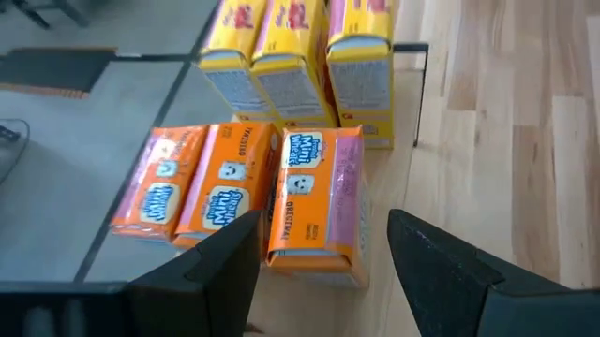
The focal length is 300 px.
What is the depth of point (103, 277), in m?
1.529
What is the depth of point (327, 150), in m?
0.151
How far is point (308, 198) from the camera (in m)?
0.140
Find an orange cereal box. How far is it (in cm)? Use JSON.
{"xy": [236, 171], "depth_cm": 16.2}
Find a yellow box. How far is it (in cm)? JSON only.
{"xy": [226, 52], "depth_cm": 20.5}
